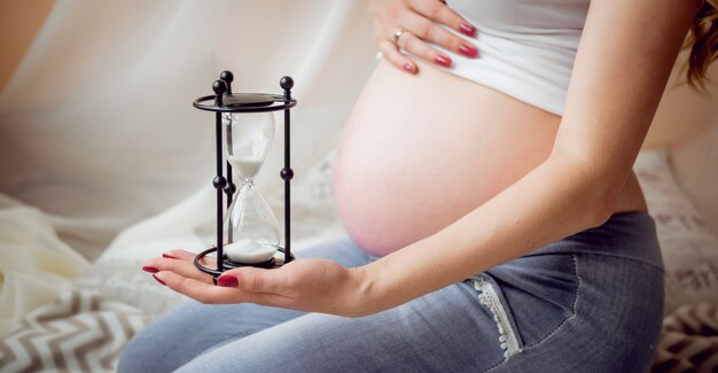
Roughly how long would you say the hourglass located at [244, 165] is, in centimeters? Answer in JSON.
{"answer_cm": 15}
How long is the glass bulb of hourglass located at [248, 200] in reality, in centimeters? Answer in JSON.
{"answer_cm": 12}
Between the hourglass located at [244, 165] and the glass bulb of hourglass located at [248, 200], what's the distance, in centimeters? Answer in JSON.
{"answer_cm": 4}
